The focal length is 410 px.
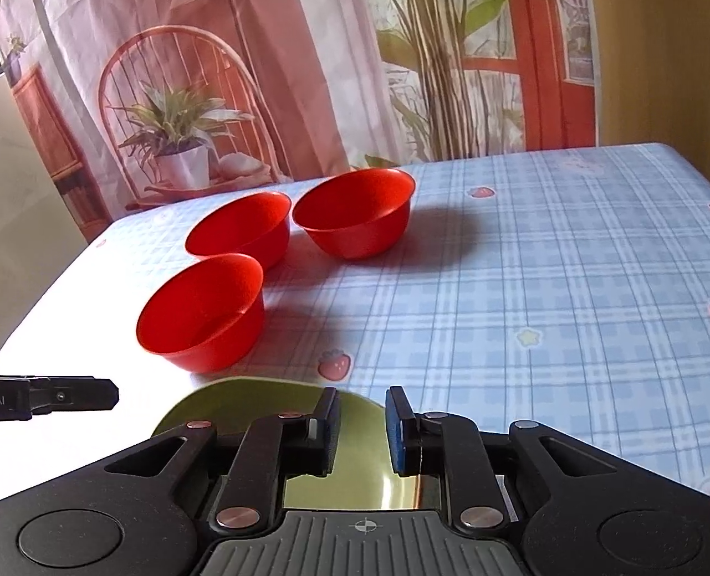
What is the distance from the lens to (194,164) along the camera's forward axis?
0.768m

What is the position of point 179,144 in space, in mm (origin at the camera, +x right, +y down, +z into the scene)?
(-351, -287, 744)

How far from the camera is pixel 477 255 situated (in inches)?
14.07

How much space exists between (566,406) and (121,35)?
2.914 ft

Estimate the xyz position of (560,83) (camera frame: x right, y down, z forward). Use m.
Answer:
(0.284, -0.289, 0.480)

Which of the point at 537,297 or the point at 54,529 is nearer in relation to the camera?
the point at 54,529

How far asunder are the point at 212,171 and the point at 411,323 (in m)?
0.614

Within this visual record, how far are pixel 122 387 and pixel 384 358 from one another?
259 mm

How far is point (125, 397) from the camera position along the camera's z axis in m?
0.341

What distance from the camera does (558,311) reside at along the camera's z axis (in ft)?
0.929

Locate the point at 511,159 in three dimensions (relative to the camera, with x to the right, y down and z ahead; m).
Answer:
(0.202, -0.167, 0.494)

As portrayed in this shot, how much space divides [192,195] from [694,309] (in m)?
0.866

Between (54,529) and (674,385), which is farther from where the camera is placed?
(674,385)

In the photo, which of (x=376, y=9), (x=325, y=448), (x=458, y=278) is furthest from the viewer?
(x=376, y=9)

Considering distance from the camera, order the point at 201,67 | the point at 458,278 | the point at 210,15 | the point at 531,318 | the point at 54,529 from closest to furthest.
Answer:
1. the point at 54,529
2. the point at 531,318
3. the point at 458,278
4. the point at 210,15
5. the point at 201,67

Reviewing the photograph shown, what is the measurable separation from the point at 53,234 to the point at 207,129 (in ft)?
2.666

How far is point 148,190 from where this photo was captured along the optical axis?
0.854 meters

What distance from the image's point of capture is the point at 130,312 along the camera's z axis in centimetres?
44.8

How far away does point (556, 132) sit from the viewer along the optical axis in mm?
529

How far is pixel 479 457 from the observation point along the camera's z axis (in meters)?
0.073

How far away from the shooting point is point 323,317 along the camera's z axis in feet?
1.144

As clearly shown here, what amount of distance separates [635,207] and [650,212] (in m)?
0.018

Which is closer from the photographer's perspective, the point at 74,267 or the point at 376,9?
the point at 376,9
